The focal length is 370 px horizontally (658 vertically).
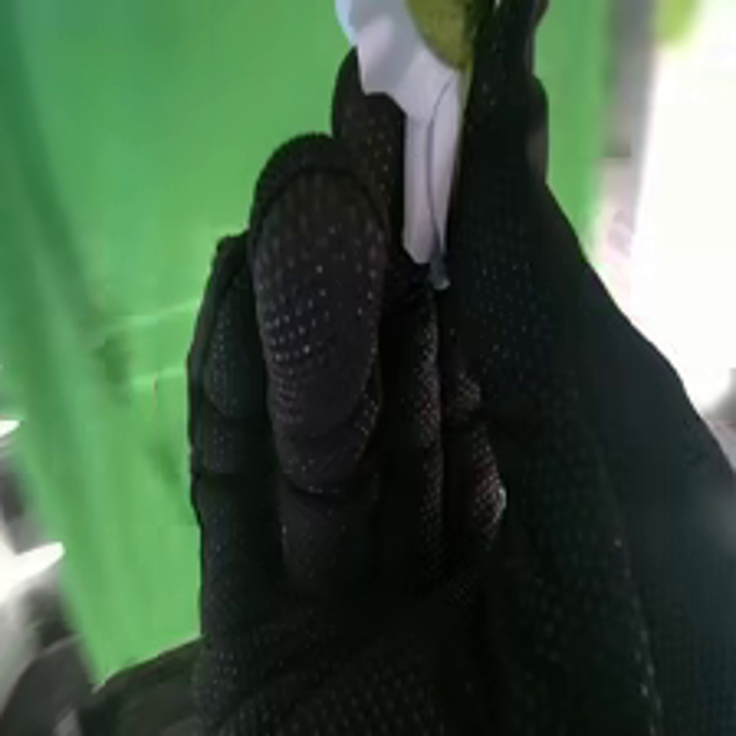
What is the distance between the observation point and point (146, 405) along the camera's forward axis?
116.7 centimetres

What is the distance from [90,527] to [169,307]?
0.472 meters

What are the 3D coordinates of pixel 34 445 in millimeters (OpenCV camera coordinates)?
(-975, 130, 1064)

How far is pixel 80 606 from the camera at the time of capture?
1.196m

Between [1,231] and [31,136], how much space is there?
0.161 metres

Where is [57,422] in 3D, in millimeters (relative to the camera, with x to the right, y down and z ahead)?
(-919, 93, 1076)

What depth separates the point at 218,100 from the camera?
1.025 m

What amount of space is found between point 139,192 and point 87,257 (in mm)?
180

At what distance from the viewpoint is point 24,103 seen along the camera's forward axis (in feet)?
3.064

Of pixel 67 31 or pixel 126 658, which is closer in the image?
pixel 67 31

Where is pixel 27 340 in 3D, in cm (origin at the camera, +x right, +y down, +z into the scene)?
(-94.8, -4.0, 101.5)

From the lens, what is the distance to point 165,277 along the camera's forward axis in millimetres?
1113

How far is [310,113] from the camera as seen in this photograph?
1.078 m

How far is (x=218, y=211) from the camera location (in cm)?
109.8

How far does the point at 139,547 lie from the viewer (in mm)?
1238

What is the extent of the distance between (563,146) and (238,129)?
1.020 metres

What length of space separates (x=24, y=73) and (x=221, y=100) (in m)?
0.462

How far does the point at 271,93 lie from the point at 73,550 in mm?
1007

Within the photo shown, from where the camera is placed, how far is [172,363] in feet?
3.841
